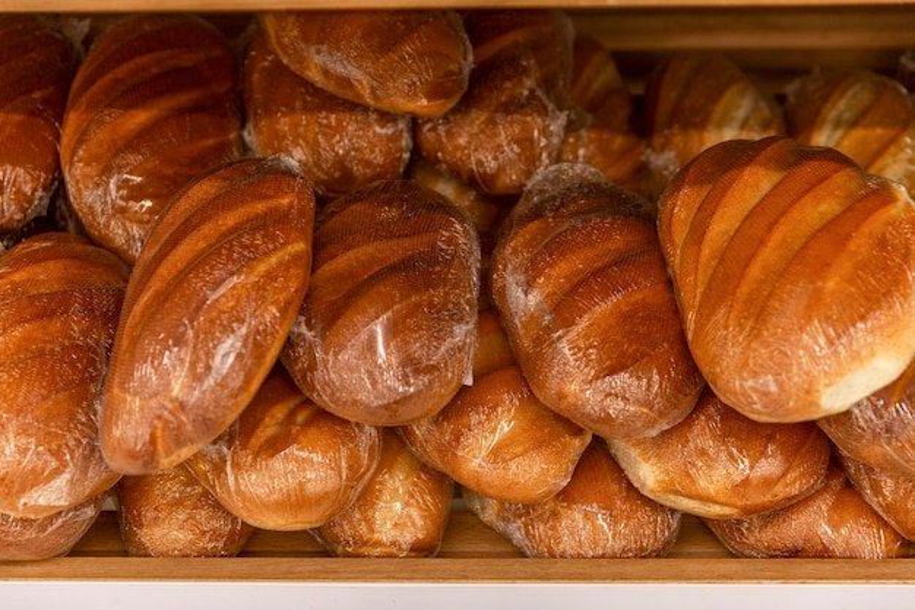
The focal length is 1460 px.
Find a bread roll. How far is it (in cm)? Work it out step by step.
Pixel: (206, 312)
Opposite edges: (127, 473), (279, 157)
Apparent size = √((279 - 127)² + (473 - 157)²) = 351 px
Physical size ≈ 22.0 cm
Depth = focal length · physical size / apparent size = 1460 · 22.0 / 351 = 91.5 cm
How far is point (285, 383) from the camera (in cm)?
99.9
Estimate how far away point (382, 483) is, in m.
1.053
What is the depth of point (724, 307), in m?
0.915
